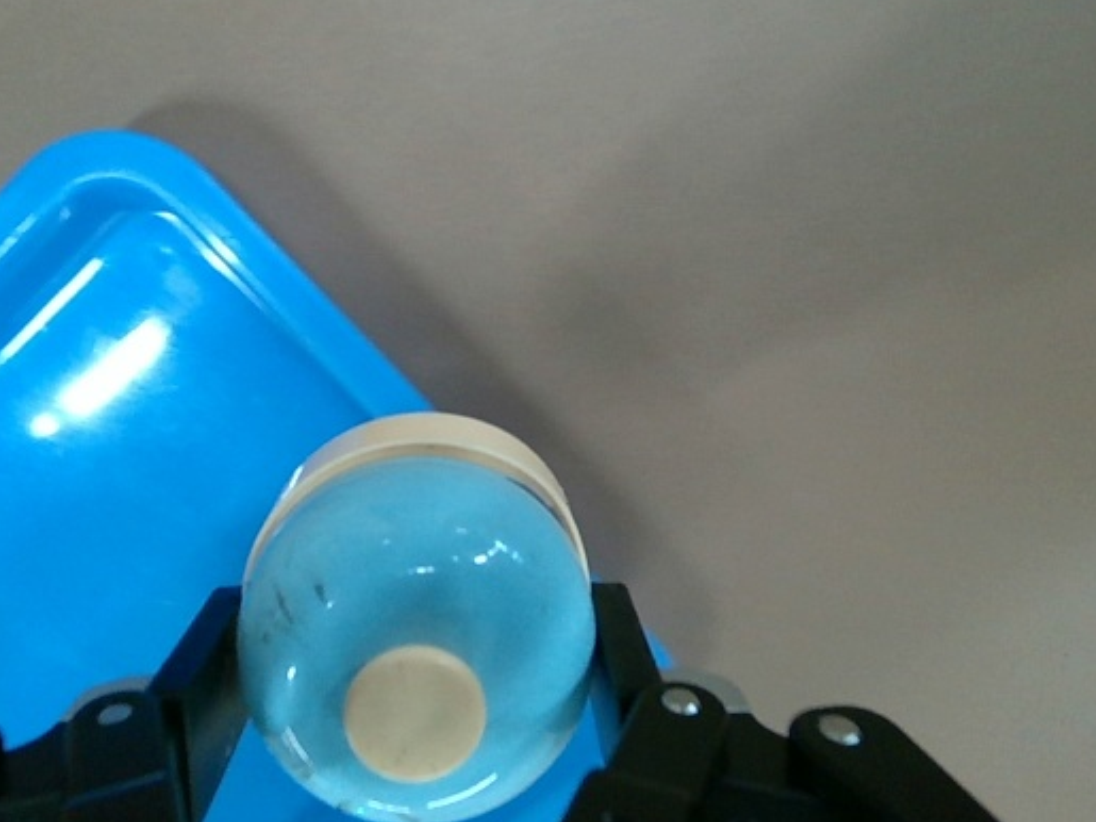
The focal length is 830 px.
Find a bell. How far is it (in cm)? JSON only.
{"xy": [418, 614], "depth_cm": 11.5}
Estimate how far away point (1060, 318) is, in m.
0.254
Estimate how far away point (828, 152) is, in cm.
24.5
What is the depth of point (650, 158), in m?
0.247
